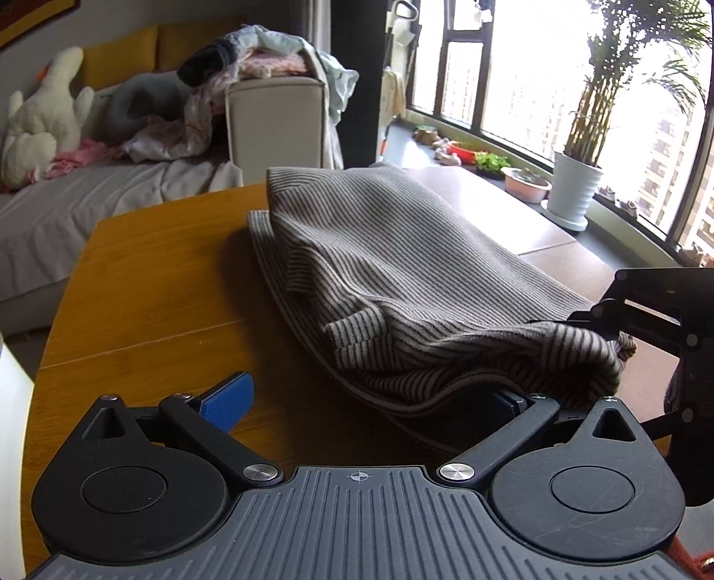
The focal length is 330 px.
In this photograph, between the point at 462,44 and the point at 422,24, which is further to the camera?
the point at 422,24

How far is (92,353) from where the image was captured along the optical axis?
0.189m

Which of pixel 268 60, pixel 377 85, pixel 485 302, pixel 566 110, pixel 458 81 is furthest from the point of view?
pixel 458 81

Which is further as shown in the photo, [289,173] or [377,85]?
[377,85]

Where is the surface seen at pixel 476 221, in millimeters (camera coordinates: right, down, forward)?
(144, -88, 378)

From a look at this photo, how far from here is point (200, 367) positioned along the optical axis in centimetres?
19.4

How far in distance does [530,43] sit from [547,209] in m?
1.458

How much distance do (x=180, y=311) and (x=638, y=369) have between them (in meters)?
0.380

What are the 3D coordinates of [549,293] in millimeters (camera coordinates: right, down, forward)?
(152, -1, 233)

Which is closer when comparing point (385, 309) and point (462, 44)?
point (385, 309)

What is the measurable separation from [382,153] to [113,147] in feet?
4.439

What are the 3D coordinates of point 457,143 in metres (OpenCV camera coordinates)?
(0.882, -1.326, 2.636)

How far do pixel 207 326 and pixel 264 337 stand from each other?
4.6cm

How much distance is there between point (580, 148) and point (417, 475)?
1993mm

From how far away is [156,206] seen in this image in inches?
14.95

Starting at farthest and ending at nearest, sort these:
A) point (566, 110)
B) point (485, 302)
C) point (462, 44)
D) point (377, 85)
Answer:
1. point (462, 44)
2. point (566, 110)
3. point (377, 85)
4. point (485, 302)

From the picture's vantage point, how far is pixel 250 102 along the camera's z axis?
65.7 centimetres

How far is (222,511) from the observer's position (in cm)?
4.8

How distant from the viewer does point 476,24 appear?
2.163m

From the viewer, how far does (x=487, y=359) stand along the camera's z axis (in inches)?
4.96

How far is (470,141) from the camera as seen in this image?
8.857ft

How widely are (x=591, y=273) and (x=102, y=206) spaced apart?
3.241ft

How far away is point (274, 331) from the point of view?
22.4 centimetres
